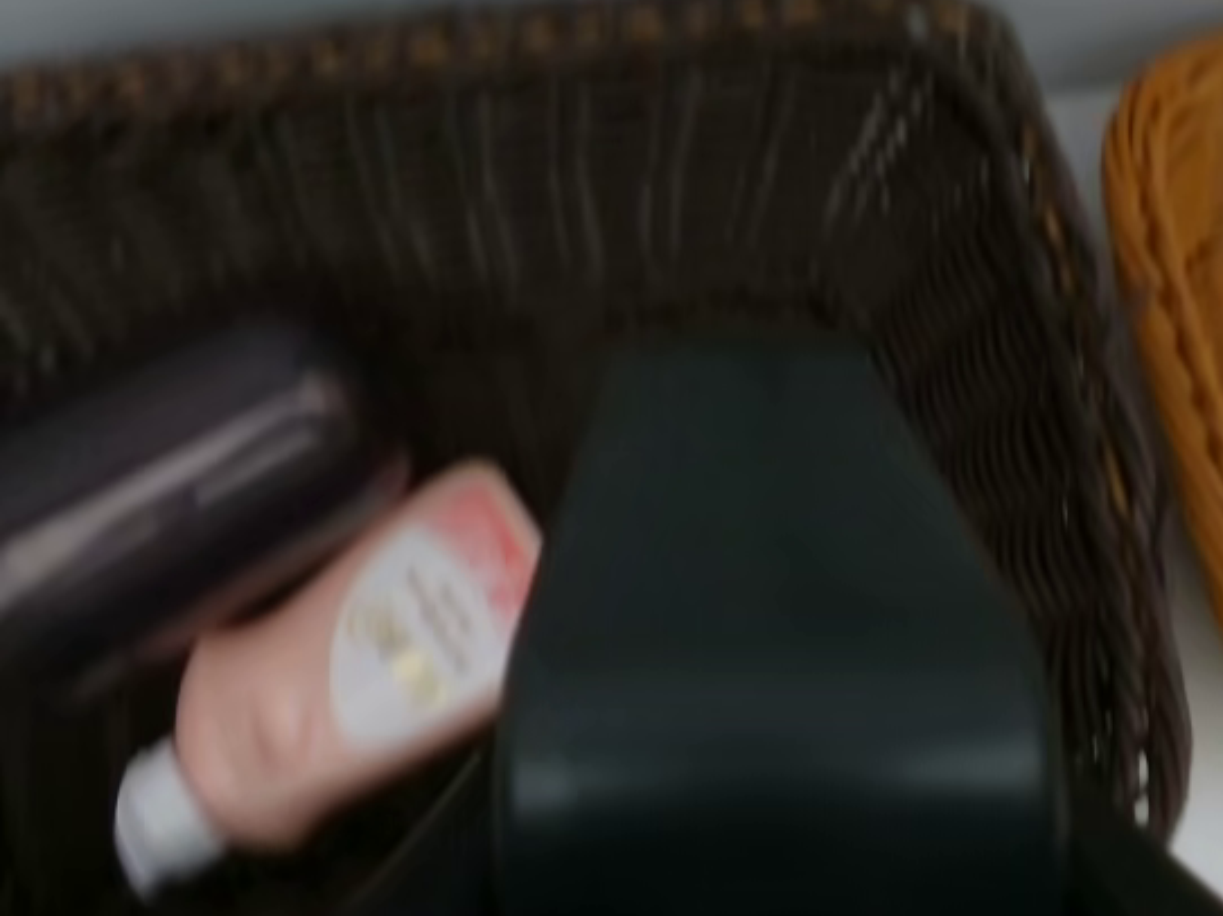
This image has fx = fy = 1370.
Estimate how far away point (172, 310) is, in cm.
32.2
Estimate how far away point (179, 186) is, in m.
0.308
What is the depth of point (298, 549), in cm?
32.0
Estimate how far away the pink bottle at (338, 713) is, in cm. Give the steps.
Physical size ≈ 4.8 cm
Edge pixels: (271, 614), (384, 780)
Size in the image = √((384 - 271)² + (780 - 614)²) = 201 px
Distance = focal length × physical size / size in the image = 1370 × 4.8 / 201 = 32.7 cm
